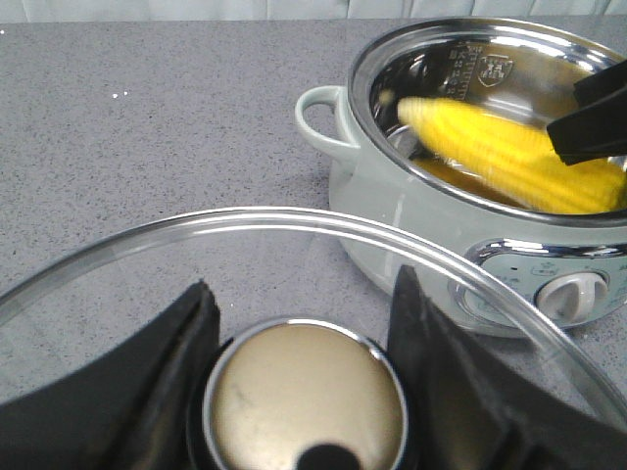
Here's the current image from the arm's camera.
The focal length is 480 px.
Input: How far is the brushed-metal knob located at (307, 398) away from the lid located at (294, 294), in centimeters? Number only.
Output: 28
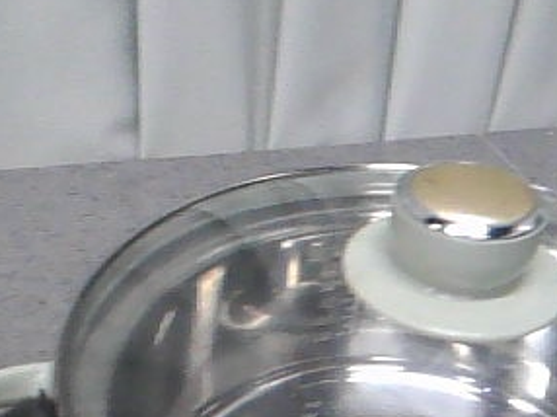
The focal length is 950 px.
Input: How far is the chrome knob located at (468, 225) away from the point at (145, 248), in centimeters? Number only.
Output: 13
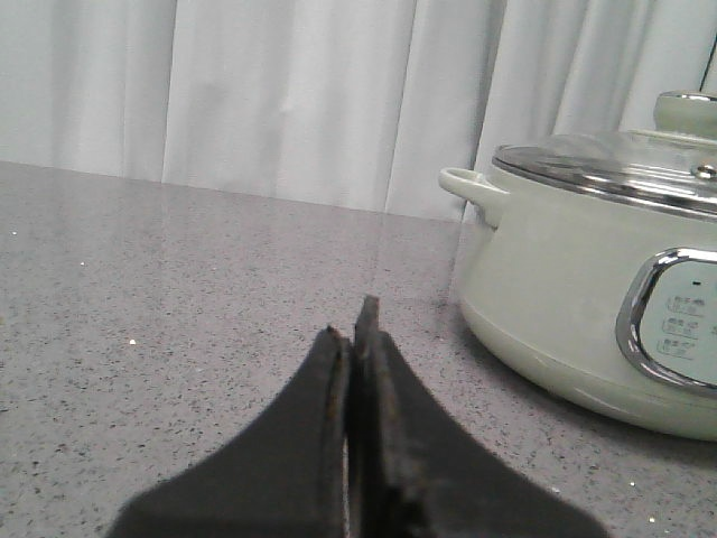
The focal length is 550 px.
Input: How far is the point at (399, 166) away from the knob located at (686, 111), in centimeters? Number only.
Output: 45
